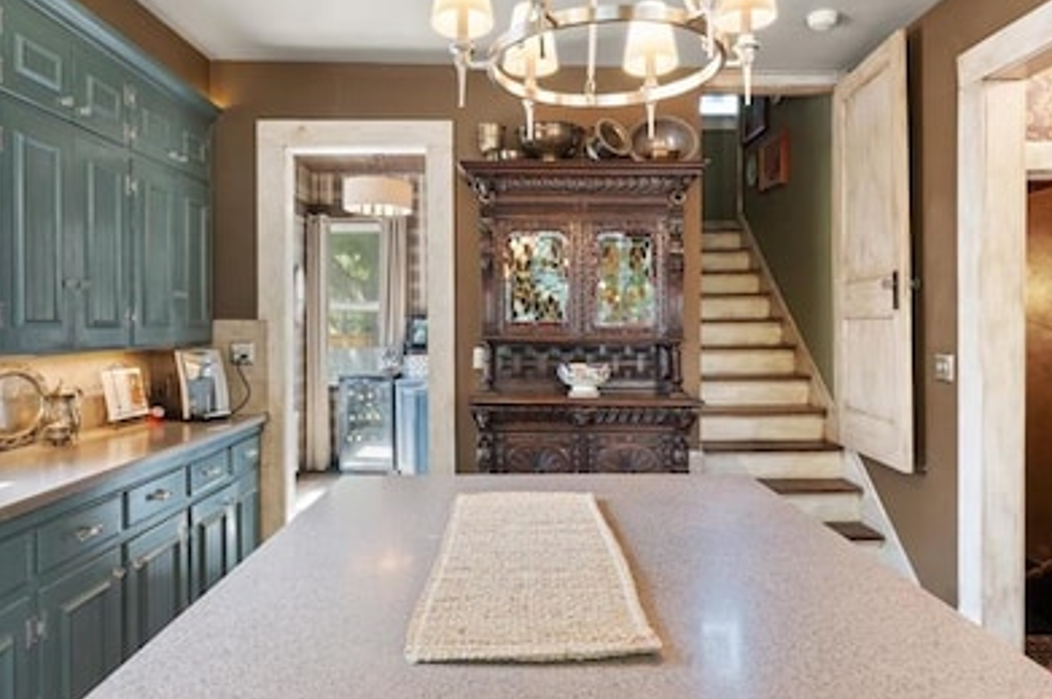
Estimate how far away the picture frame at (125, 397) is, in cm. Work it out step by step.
Edges: (124, 365), (124, 422)
Actual size ~ 25.3 cm
Size in pixels = 422 - 365 = 57 px
Focal length ~ 860 px
Distance = focal length * actual size / size in pixels = 860 * 25.3 / 57 = 381.7 cm
